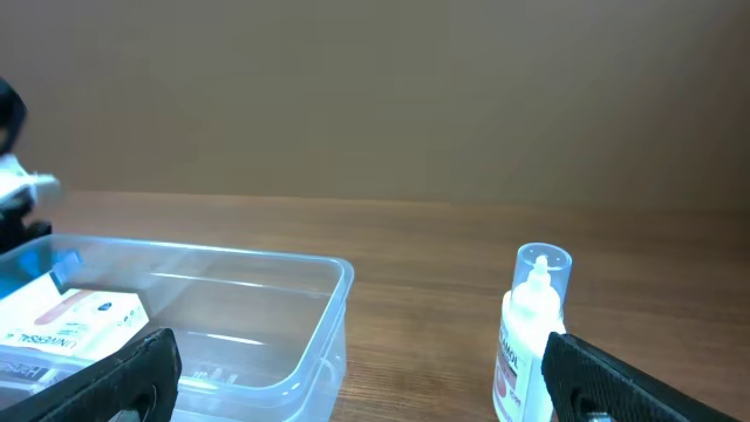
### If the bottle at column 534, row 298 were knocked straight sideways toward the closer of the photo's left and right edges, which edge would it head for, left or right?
right

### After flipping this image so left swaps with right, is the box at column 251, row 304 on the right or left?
right

